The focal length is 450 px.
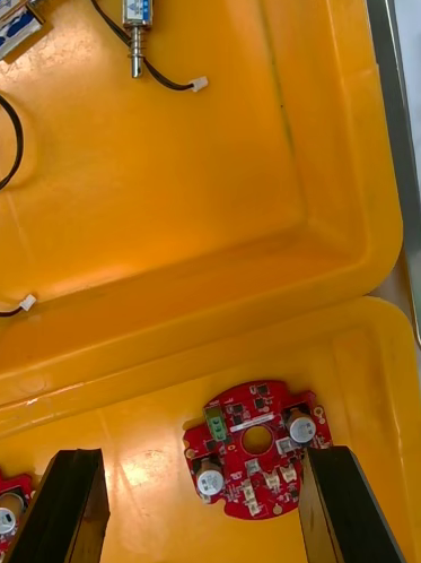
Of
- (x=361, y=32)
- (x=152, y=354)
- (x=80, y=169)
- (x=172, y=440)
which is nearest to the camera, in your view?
(x=361, y=32)

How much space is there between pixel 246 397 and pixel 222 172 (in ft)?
0.453

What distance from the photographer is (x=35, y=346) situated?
8.02 inches

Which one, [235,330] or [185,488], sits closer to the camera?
[235,330]

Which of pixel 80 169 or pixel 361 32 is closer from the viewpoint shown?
pixel 361 32

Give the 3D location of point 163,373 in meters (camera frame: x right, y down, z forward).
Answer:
(-0.021, 0.040, 0.198)

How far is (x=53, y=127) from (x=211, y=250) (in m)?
0.105

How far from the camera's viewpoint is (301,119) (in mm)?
215

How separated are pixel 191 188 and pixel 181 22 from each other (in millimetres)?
82

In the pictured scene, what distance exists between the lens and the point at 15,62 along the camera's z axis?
0.682ft

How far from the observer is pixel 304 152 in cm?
22.6

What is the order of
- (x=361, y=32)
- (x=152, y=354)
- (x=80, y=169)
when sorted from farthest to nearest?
(x=80, y=169)
(x=152, y=354)
(x=361, y=32)

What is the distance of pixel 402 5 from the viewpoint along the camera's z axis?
221mm

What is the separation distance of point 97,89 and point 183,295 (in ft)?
0.367

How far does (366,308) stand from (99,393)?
0.124 m

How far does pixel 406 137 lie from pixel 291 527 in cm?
26.7

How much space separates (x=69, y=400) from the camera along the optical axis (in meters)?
0.197

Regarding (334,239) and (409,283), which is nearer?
(334,239)

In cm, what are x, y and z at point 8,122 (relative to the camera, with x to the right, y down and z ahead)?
(-10.2, -8.0, 21.6)

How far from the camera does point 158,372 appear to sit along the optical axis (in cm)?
19.7

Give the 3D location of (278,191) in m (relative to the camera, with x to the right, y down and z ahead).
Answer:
(0.037, -0.050, 0.243)

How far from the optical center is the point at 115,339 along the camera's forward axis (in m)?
0.191

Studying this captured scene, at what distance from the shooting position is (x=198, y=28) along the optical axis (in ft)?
0.698
